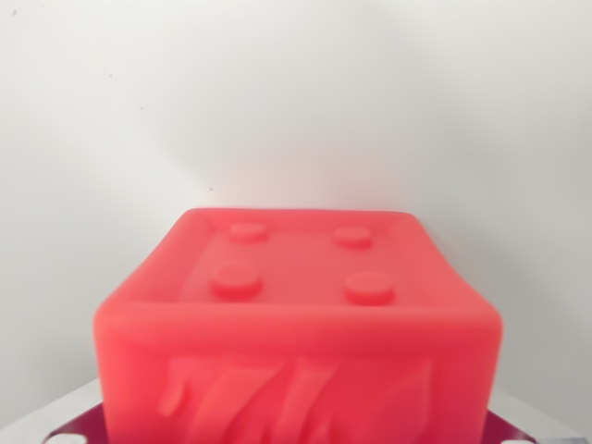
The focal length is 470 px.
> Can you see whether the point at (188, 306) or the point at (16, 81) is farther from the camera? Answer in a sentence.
The point at (16, 81) is the farther one.
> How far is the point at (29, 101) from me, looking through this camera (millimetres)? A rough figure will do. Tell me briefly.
Looks like 107 millimetres.
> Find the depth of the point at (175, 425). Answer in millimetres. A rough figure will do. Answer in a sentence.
I'd say 70 millimetres.
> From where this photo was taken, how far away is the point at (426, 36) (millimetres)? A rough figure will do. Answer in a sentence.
I'd say 103 millimetres.
